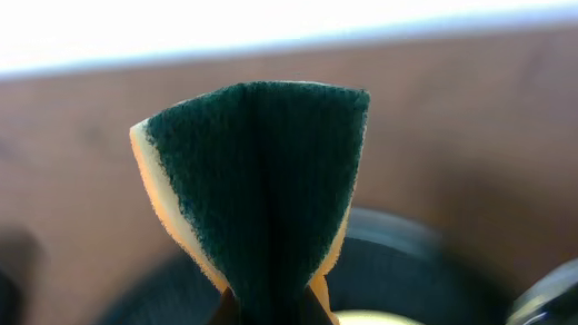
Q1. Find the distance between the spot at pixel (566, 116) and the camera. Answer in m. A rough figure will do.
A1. 0.38 m.

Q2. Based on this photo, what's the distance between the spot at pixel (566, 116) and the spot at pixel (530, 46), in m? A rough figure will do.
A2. 0.10 m.

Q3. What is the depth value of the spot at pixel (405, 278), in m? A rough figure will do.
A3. 0.27 m.

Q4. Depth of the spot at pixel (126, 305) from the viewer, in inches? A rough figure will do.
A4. 9 in.

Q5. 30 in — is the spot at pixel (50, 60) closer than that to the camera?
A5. Yes.

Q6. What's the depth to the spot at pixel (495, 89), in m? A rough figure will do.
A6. 0.39 m.

